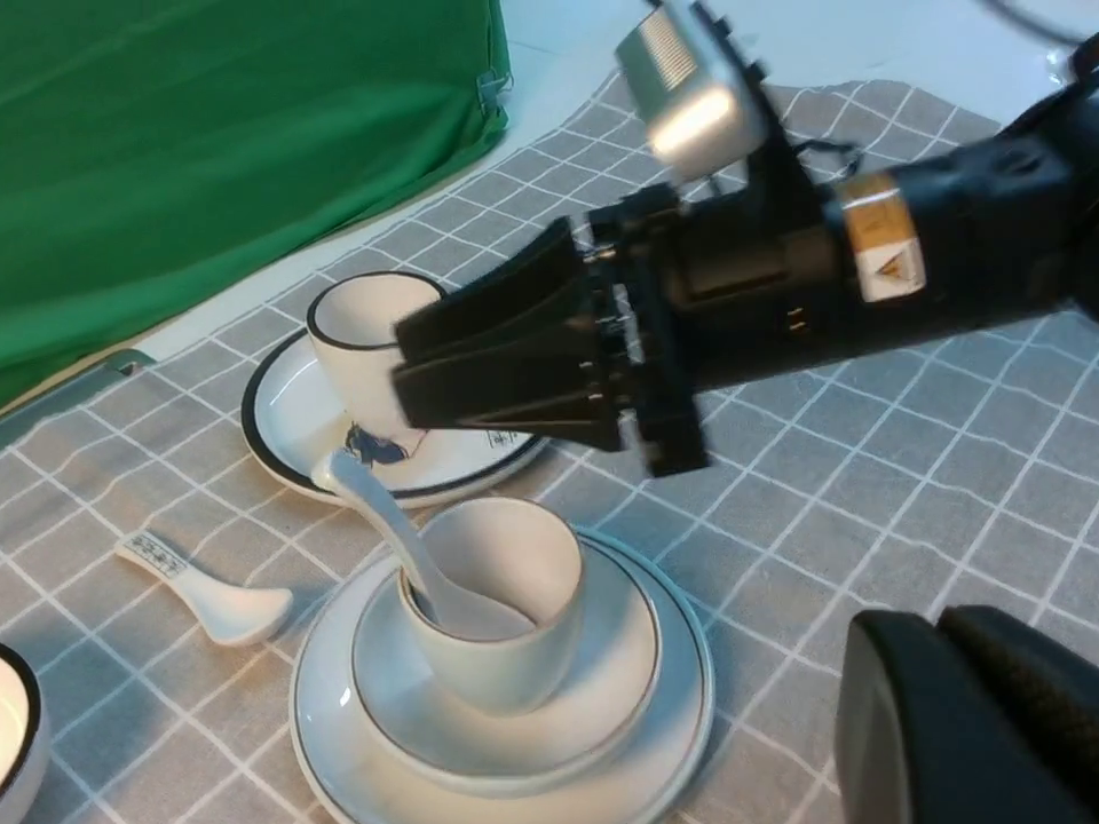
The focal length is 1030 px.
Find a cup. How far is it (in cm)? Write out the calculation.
Location: (504, 547)
Edge pixels: (490, 497), (490, 714)
Size in pixels = 714 - 497 = 217 px
Physical size: about 9.0 cm
Distance from the camera = focal length * physical size / size in pixels = 1030 * 9.0 / 217 = 42.7 cm
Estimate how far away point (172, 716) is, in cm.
46.4
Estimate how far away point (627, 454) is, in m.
0.580
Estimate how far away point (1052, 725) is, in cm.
9.1
